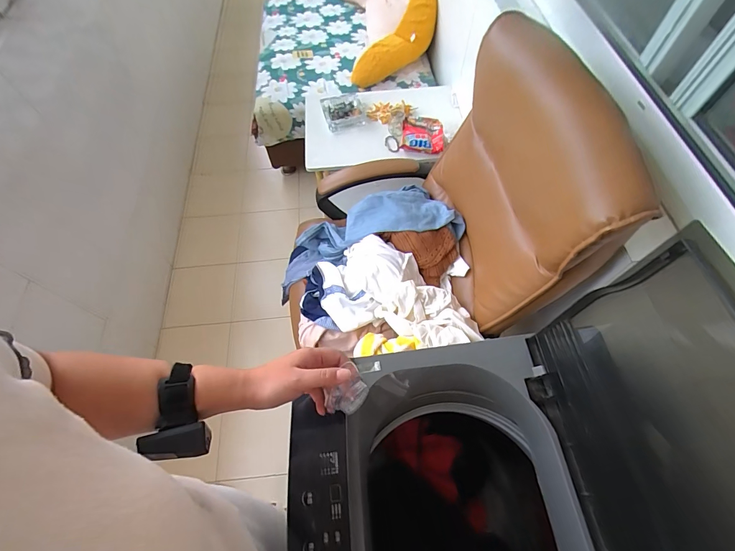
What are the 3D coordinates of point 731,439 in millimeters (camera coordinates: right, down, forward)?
(497, 224, 486)

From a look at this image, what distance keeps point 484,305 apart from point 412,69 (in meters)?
1.53

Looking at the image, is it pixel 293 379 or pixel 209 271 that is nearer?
pixel 293 379

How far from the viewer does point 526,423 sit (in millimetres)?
600

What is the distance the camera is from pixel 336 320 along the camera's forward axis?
887 mm

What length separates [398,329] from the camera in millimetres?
822

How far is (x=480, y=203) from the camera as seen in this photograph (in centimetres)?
100.5

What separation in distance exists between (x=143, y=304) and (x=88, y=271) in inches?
8.60

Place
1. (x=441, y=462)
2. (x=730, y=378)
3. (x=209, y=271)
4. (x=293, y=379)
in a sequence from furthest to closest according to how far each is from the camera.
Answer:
(x=209, y=271) > (x=441, y=462) > (x=730, y=378) > (x=293, y=379)

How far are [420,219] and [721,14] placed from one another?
2.135 ft

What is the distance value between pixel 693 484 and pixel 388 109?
4.548 feet

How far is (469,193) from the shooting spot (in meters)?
1.02

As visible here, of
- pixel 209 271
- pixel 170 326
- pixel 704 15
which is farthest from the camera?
pixel 209 271

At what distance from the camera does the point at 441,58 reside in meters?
1.57

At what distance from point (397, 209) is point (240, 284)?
0.97m

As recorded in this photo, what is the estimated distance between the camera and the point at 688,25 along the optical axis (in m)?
0.63

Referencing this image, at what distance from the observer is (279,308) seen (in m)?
1.51

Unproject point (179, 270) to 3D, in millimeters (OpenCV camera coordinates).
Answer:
(-879, -22, 1664)

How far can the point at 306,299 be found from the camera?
94.1cm

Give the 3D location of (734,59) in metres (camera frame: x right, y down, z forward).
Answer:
(0.579, -0.341, 0.563)

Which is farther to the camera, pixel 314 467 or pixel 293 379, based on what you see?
pixel 314 467

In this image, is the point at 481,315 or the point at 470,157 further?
the point at 470,157

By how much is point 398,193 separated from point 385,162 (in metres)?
0.17
